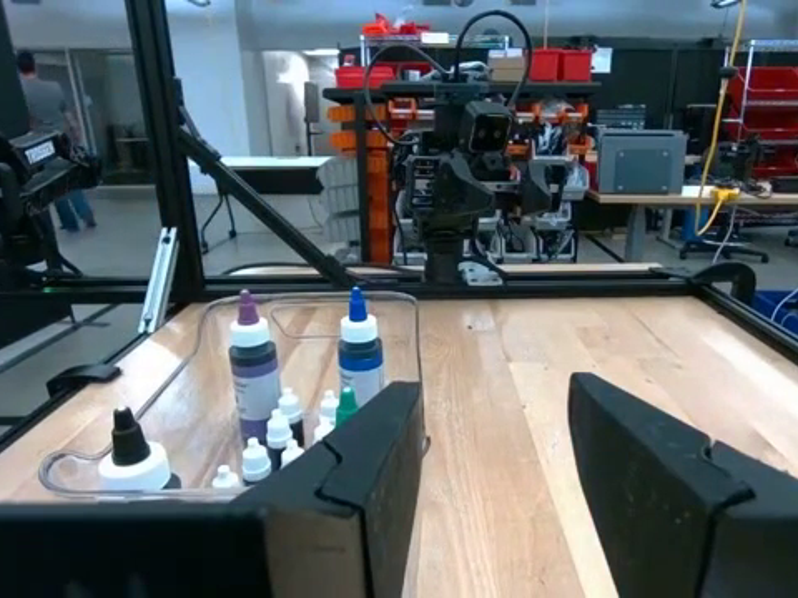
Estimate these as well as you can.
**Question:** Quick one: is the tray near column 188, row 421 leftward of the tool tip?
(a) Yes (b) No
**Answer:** (a) Yes

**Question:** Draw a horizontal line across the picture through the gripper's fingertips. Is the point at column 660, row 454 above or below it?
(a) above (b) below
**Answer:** (b) below

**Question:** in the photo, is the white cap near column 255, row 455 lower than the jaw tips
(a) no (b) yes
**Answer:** (b) yes

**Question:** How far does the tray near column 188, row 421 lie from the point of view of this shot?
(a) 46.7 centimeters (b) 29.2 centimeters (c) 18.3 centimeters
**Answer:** (a) 46.7 centimeters

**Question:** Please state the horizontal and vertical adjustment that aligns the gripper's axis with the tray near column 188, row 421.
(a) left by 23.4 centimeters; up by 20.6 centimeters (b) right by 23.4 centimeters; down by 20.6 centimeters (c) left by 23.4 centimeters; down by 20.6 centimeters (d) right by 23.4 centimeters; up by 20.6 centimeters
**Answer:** (c) left by 23.4 centimeters; down by 20.6 centimeters

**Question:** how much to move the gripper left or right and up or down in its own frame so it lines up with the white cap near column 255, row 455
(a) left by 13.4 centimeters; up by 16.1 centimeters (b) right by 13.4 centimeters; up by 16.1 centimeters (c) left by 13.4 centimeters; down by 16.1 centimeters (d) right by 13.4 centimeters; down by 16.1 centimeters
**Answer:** (c) left by 13.4 centimeters; down by 16.1 centimeters

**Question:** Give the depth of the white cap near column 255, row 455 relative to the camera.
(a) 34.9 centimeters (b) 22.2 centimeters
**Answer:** (a) 34.9 centimeters

